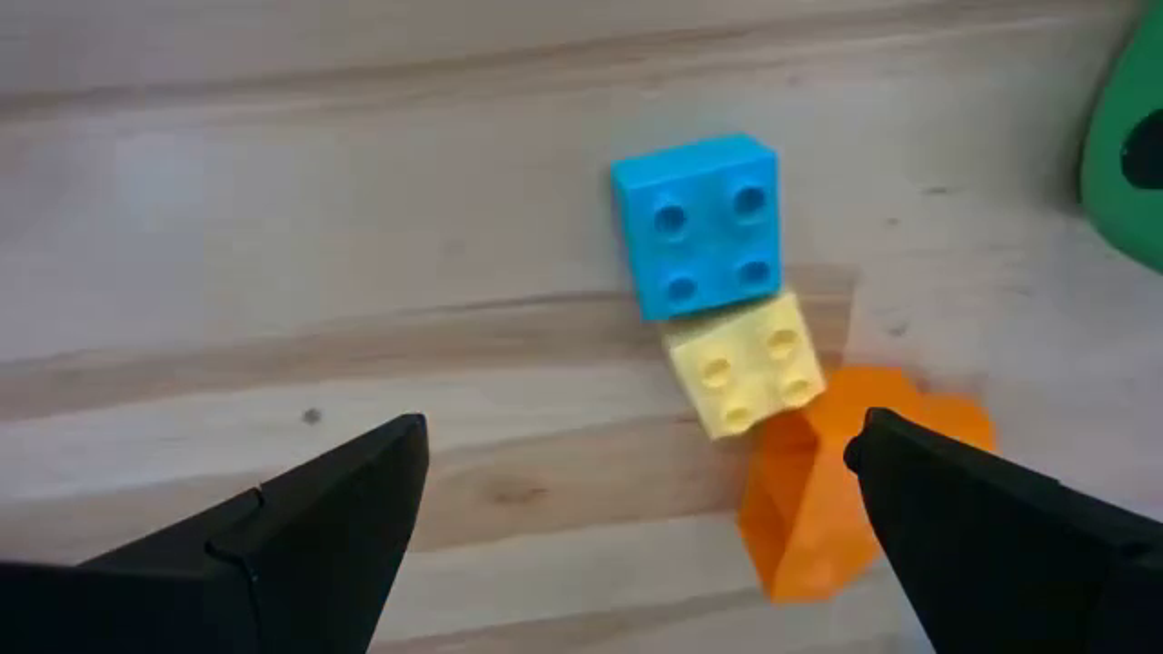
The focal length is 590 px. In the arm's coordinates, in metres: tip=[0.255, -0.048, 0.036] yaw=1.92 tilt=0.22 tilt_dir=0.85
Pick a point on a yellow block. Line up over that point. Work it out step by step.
Yellow block: at (744, 369)
Going straight down, the gripper lands at: (605, 307)
Error right in the picture ≈ 0.030 m
Error up in the picture ≈ -0.007 m
Picture right, in the arm's axes = (cos(yaw), sin(yaw)) = (cos(1.92), sin(1.92)) = (-0.342, 0.940)
Picture up, in the arm's axes = (-sin(yaw), cos(yaw)) = (-0.940, -0.342)
Move = error right × picture right + error up × picture up = 0.030 × (-0.342, 0.940) + (-0.007) × (-0.940, -0.342) = (-0.004, 0.031) m
Goal = tip + move = (0.255, -0.048) + (-0.004, 0.031) = (0.251, -0.017) m
Distance to move = √((-0.004)² + 0.031²) = 0.031 m
Lined up already (within 0.02 m)? 0.031 ≥ 0.02, so no
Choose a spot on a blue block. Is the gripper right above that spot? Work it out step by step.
Blue block: at (700, 222)
Going straight down, the gripper lands at: (605, 307)
Error right in the picture ≈ 0.016 m
Error up in the picture ≈ 0.030 m
Picture right, in the arm's axes = (cos(yaw), sin(yaw)) = (cos(1.92), sin(1.92)) = (-0.342, 0.940)
Picture up, in the arm's axes = (-sin(yaw), cos(yaw)) = (-0.940, -0.342)
Move = error right × picture right + error up × picture up = 0.016 × (-0.342, 0.940) + 0.030 × (-0.940, -0.342) = (-0.034, 0.005) m
Goal = tip + move = (0.255, -0.048) + (-0.034, 0.005) = (0.221, -0.043) m
Distance to move = √((-0.034)² + 0.005²) = 0.034 m
Lined up (within 0.02 m)? 0.034 ≥ 0.02, so no
